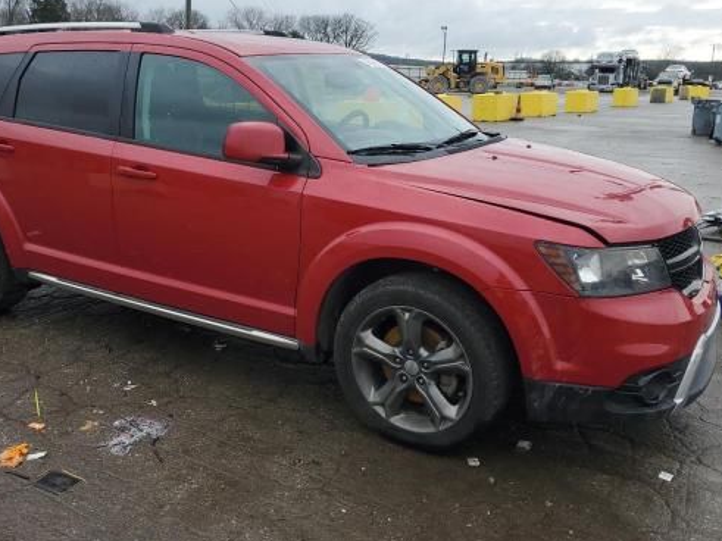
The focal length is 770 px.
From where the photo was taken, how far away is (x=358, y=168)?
3455 mm

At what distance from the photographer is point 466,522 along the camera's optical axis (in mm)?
3022

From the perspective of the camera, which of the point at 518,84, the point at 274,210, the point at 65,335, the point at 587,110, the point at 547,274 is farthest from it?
the point at 518,84

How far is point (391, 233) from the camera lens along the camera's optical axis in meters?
3.27

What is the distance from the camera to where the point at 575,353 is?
305 cm

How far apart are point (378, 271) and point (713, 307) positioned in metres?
1.48

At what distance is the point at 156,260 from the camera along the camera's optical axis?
4035mm

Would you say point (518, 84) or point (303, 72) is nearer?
point (303, 72)

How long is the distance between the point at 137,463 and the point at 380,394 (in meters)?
1.11

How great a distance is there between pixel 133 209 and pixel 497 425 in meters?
2.16

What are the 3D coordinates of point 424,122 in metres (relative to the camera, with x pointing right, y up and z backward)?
(0.35, 0.82, -4.24)

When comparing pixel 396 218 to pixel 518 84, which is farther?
pixel 518 84

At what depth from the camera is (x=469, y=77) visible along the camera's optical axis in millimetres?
48349

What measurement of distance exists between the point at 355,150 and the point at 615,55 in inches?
2617

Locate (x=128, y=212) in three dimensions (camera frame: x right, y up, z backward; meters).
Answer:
(-1.24, 0.31, -4.05)

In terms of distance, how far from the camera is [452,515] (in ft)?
10.0

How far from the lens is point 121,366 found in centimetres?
435

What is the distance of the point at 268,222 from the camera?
11.8 feet

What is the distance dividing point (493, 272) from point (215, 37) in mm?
2108

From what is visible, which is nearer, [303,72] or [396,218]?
[396,218]

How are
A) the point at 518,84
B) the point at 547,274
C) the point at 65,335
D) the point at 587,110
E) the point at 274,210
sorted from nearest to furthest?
the point at 547,274
the point at 274,210
the point at 65,335
the point at 587,110
the point at 518,84

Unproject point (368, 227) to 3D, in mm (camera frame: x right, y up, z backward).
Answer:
(31, 189, -3338)

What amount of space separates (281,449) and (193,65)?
199 centimetres
